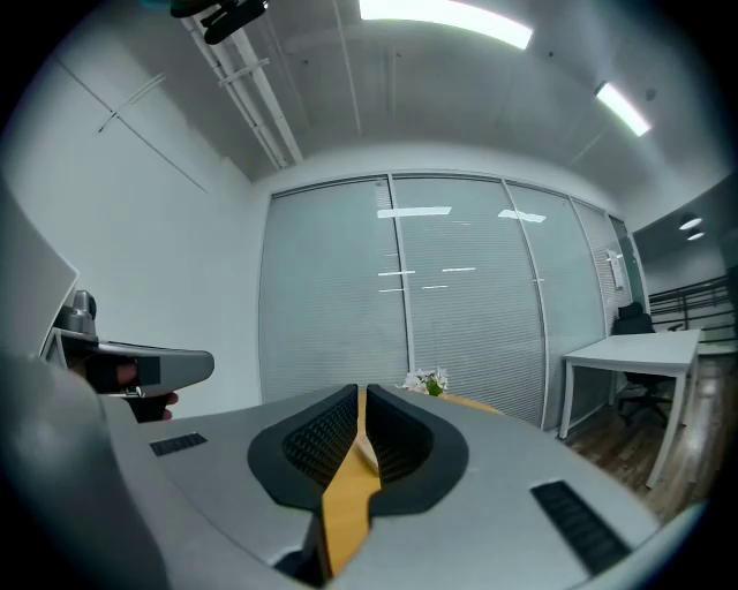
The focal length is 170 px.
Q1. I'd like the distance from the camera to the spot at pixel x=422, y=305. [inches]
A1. Approx. 43.8 in

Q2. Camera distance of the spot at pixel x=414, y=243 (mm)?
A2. Approx. 1180 mm

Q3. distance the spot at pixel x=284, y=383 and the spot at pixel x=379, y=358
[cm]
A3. Approx. 70.0 cm

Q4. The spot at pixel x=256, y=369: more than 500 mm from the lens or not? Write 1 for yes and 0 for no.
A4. 1

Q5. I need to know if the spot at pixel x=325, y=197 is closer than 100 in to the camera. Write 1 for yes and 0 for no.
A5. 1

